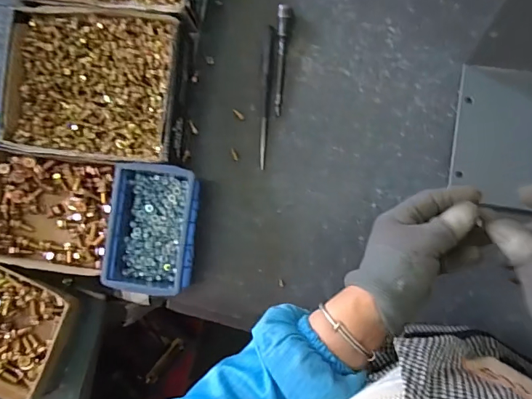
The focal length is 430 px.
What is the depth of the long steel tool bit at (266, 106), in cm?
52.5
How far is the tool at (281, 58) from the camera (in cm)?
52.3
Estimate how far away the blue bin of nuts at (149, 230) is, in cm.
51.1
